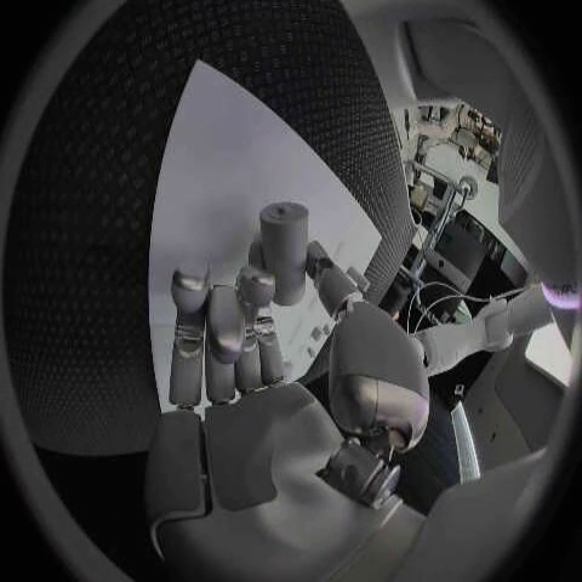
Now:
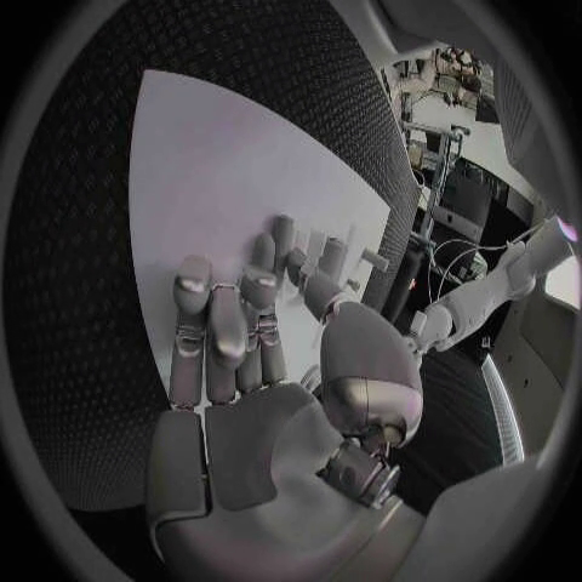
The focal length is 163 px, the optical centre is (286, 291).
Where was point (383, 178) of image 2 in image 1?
[379, 209]
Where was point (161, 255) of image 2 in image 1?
[176, 222]
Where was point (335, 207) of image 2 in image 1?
[329, 223]
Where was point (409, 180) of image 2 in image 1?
[405, 215]
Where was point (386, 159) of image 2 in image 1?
[385, 191]
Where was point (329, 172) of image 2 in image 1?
[329, 192]
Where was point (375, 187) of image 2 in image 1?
[370, 215]
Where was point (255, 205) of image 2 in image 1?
[261, 204]
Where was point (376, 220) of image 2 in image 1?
[367, 245]
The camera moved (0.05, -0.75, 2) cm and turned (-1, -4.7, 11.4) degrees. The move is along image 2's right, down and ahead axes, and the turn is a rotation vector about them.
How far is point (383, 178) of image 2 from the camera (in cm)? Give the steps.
Same point in image 1: (379, 209)
Lens distortion: too large to triangulate
Depth by eye ≈ 23.3 cm
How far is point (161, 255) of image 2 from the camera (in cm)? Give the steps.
Same point in image 1: (176, 222)
Lens distortion: too large to triangulate
Depth by eye ≈ 8.1 cm
